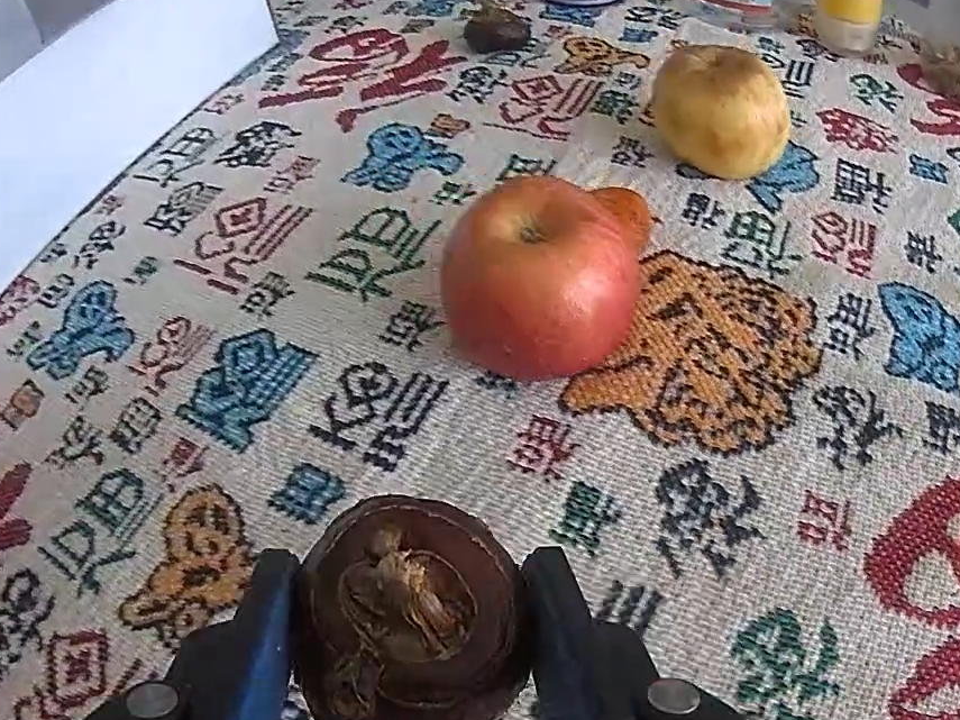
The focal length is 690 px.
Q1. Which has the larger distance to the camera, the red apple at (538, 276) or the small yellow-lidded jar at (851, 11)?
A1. The small yellow-lidded jar.

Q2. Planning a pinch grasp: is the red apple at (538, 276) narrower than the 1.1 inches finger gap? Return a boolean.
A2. False

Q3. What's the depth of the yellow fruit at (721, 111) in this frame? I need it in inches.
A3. 10.0 inches.

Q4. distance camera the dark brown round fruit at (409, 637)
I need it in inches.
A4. 3.9 inches.

